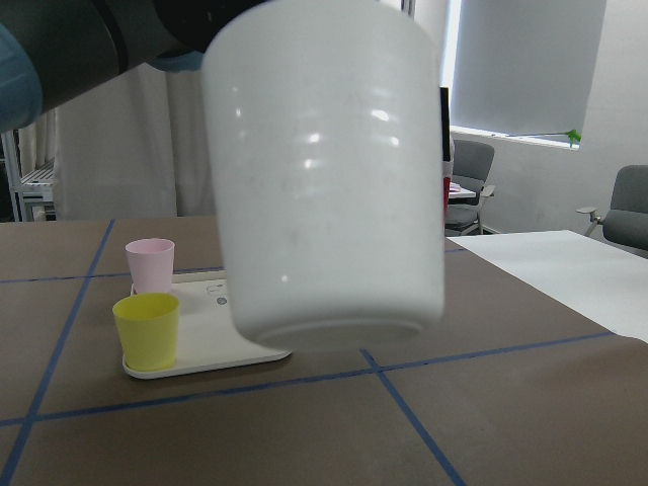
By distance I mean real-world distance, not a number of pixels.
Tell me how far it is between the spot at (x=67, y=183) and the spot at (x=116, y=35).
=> 168.0 cm.
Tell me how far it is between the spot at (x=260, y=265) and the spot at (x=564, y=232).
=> 174.4 cm.
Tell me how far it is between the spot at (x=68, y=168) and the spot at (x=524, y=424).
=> 173.2 cm.
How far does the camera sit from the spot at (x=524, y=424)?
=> 51.8 cm.
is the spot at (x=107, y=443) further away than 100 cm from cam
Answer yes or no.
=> No.
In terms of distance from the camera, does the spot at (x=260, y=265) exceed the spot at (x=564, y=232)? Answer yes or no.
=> No.
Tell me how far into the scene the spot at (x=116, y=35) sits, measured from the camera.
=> 27.2 cm.
